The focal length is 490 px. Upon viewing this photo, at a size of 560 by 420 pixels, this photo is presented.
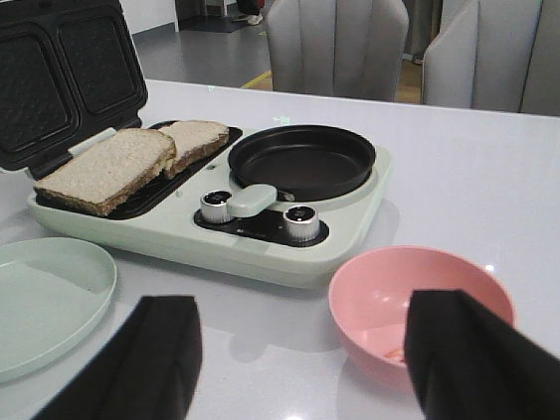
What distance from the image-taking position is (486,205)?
58.0 centimetres

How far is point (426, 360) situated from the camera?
0.308 feet

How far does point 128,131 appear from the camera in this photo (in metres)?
0.588

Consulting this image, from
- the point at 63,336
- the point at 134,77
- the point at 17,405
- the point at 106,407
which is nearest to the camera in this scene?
the point at 106,407

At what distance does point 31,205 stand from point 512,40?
45.20 inches

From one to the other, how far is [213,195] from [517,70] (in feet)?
3.431

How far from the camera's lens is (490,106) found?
1.252 m

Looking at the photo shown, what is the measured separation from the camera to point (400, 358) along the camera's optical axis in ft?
1.221

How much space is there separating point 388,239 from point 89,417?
0.478 meters

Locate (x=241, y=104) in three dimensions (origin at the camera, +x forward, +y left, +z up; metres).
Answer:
(0.933, 0.074, 0.202)

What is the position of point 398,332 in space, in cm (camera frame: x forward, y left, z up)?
(40.1, -9.6, -9.9)

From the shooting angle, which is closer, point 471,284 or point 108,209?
point 471,284

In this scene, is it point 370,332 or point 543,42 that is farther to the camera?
point 543,42

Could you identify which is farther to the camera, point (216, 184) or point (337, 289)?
point (216, 184)

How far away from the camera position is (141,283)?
0.486 metres

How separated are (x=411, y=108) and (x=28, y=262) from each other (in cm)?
65.5

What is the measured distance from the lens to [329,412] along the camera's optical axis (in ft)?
1.159

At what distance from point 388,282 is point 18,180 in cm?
54.9

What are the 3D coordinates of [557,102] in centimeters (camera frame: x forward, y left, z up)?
(116.6, -66.8, 25.9)

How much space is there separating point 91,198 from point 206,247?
133 millimetres

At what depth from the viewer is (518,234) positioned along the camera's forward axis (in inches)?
20.70

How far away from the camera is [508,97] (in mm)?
1234

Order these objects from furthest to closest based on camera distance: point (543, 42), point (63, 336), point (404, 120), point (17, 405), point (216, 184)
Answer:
point (543, 42), point (404, 120), point (216, 184), point (63, 336), point (17, 405)
